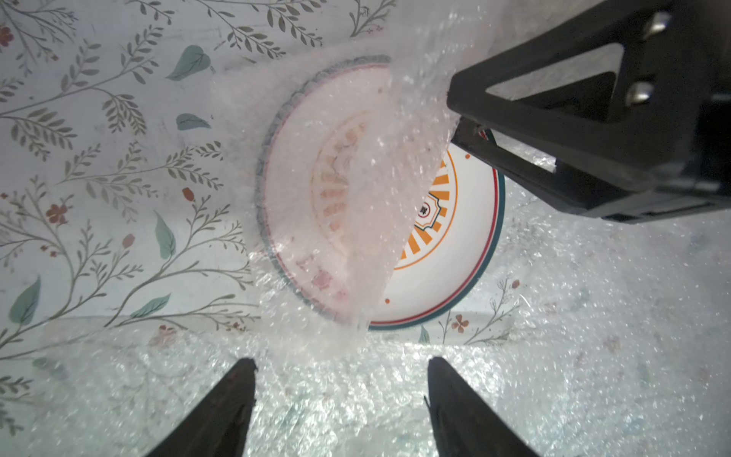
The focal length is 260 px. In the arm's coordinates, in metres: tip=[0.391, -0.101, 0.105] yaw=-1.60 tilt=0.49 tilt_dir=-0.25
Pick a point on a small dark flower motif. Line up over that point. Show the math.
Small dark flower motif: pixel (460, 324)
Spot straight below the gripper: (334, 299)
Offset right in the image: about 0.100 m
Offset up in the image: about -0.022 m
Image right, in the arm's axes = (cos(yaw), sin(yaw)) = (cos(-1.60), sin(-1.60)) = (-0.029, -1.000)
Image up, in the arm's axes = (-sin(yaw), cos(yaw)) = (1.000, -0.029)
Move = offset right * image right + offset up * image up = 0.100 * (-0.029, -1.000) + (-0.022) * (1.000, -0.029) = (-0.025, -0.099) m
New position = tip + move = (0.391, -0.101) + (-0.025, -0.099) = (0.366, -0.200) m
Length of the move = sqrt((-0.025)^2 + (-0.099)^2) = 0.102 m
Lined up before the move (within 0.02 m)? 0.102 >= 0.02, so no
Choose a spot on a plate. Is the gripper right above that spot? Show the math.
Plate: pixel (318, 129)
Spot straight below the gripper: (334, 299)
Offset right in the image: about -0.010 m
Offset up in the image: about 0.118 m
Image right, in the arm's axes = (cos(yaw), sin(yaw)) = (cos(-1.60), sin(-1.60)) = (-0.029, -1.000)
Image up, in the arm's axes = (-sin(yaw), cos(yaw)) = (1.000, -0.029)
Move = offset right * image right + offset up * image up = -0.010 * (-0.029, -1.000) + 0.118 * (1.000, -0.029) = (0.118, 0.007) m
New position = tip + move = (0.391, -0.101) + (0.118, 0.007) = (0.509, -0.094) m
Length of the move = sqrt(0.118^2 + 0.007^2) = 0.118 m
Lined up (within 0.02 m)? 0.118 >= 0.02, so no
